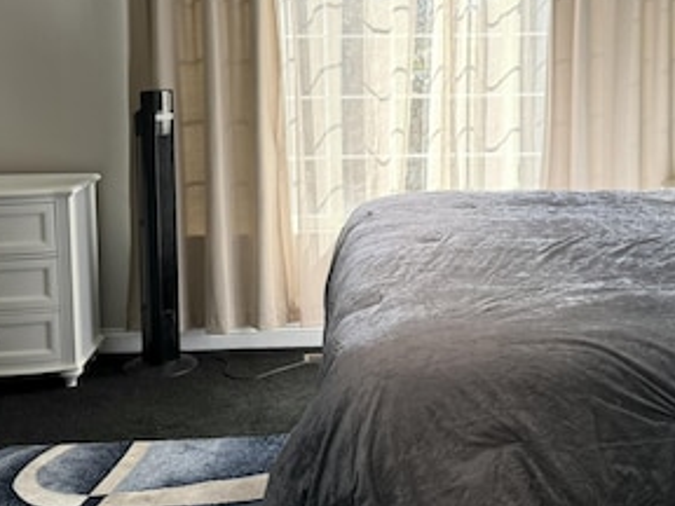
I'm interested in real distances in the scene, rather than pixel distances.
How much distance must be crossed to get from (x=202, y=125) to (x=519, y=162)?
130 centimetres

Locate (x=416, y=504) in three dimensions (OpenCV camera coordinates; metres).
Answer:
(0.13, 0.42, 1.79)

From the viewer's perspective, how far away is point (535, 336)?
1.92m

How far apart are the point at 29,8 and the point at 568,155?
88.6 inches

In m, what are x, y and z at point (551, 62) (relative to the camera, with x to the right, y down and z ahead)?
(0.86, -0.77, 4.17)

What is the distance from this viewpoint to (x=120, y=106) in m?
4.36

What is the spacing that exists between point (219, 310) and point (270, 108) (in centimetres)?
84

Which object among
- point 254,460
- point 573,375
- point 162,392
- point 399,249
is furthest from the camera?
point 162,392

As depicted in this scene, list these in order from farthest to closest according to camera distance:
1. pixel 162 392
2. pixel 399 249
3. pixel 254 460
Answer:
1. pixel 162 392
2. pixel 254 460
3. pixel 399 249

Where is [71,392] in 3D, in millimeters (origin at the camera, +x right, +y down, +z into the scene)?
(-979, 510, 4058)

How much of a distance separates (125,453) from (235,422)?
411 millimetres

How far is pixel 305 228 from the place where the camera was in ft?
14.4

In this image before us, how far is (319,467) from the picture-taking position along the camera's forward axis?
190 cm

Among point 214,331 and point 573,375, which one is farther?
point 214,331

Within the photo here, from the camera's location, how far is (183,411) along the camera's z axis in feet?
12.6

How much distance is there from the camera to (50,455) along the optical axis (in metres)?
3.44

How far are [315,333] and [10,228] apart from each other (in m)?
1.31

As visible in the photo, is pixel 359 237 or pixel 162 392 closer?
pixel 359 237

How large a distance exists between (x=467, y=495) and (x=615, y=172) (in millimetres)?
2719

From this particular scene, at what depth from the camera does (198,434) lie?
3.61 meters

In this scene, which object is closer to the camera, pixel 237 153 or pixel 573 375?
pixel 573 375

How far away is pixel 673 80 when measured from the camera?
13.7 ft

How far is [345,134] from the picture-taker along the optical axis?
170 inches
